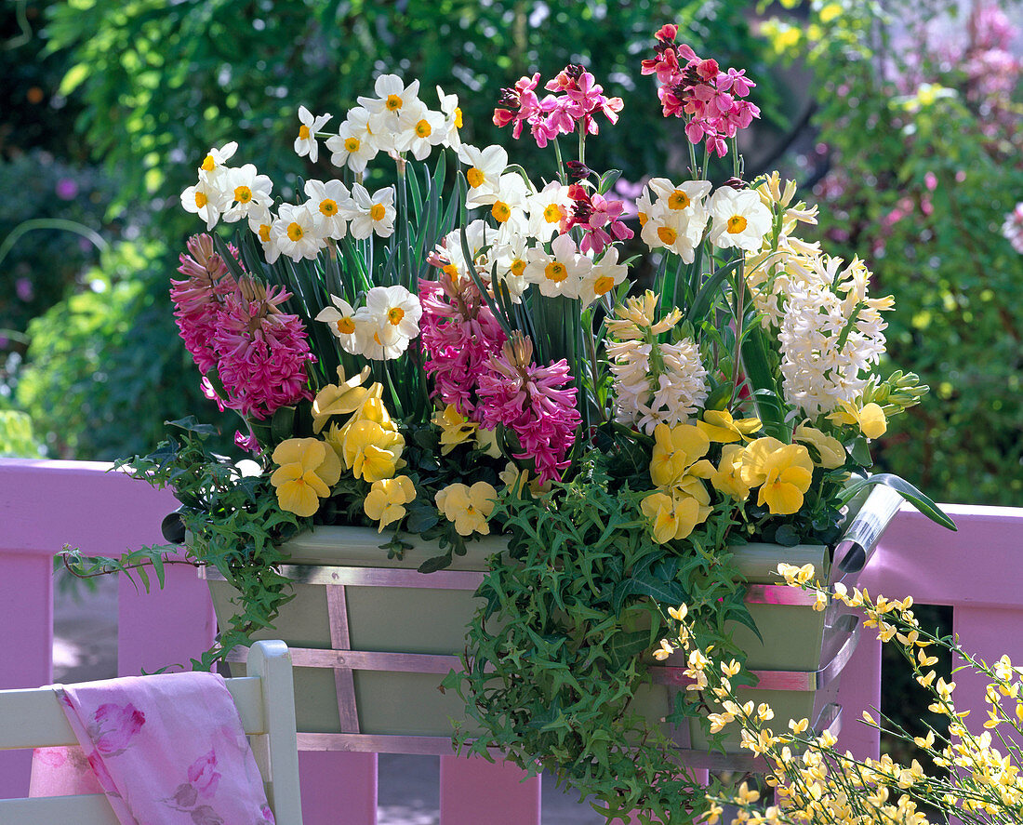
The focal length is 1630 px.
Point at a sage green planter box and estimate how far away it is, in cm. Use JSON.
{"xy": [431, 619], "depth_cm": 154.8}
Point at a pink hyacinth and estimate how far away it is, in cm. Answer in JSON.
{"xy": [457, 339], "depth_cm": 145.1}
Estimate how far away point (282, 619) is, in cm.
158.2
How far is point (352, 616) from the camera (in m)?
1.56
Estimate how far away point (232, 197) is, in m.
1.57
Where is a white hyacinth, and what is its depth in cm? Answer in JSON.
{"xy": [828, 334], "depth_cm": 145.5}
